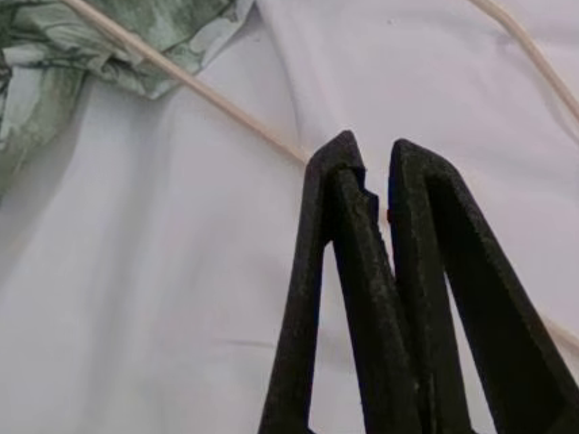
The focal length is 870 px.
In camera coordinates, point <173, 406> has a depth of 28 cm.
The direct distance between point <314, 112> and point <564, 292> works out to 11 cm.
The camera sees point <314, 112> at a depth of 32 cm.
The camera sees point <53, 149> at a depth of 31 cm.
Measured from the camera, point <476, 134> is 31 cm away.
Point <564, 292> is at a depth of 29 cm.
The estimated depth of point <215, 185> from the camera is 31 cm.
